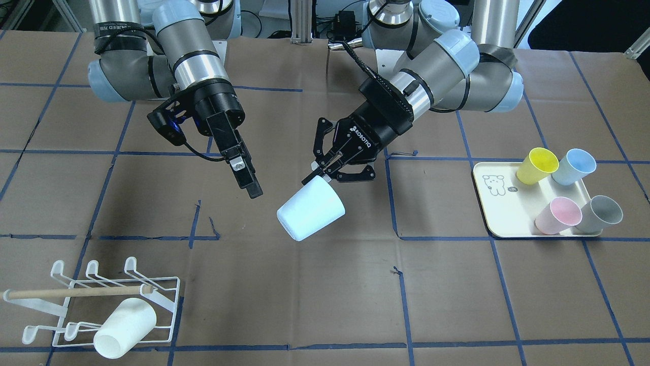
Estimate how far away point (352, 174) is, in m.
0.541
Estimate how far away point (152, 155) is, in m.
0.948
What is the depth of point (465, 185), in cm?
94.7
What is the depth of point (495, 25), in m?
0.613
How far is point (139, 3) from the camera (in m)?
0.893
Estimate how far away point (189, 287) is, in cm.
78.1
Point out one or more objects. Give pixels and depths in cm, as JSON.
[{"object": "aluminium frame post", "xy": [301, 10], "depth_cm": 109.2}]
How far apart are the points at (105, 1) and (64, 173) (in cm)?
52.3
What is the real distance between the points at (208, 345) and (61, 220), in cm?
47.8
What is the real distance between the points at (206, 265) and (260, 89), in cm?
55.5
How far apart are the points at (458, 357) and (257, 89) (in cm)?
88.5
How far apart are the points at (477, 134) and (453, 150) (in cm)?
10.6
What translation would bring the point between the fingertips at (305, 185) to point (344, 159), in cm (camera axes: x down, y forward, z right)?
-3.9, -1.6, 6.0
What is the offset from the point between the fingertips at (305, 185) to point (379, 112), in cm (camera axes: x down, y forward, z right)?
-10.7, -3.1, 11.1
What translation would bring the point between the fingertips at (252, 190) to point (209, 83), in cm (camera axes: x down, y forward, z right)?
-16.0, -0.4, -6.3
